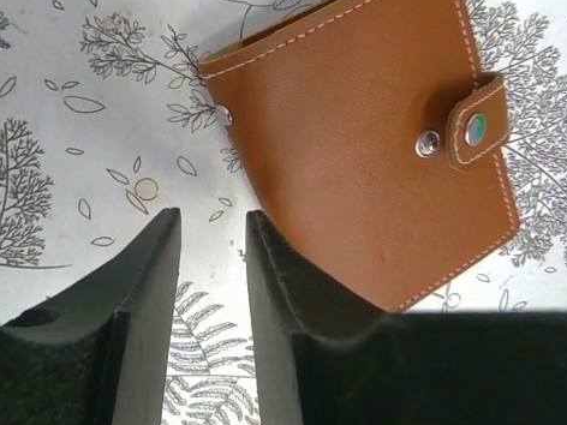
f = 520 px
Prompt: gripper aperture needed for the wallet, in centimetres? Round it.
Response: 8 centimetres

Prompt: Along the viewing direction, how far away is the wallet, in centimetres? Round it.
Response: 15 centimetres

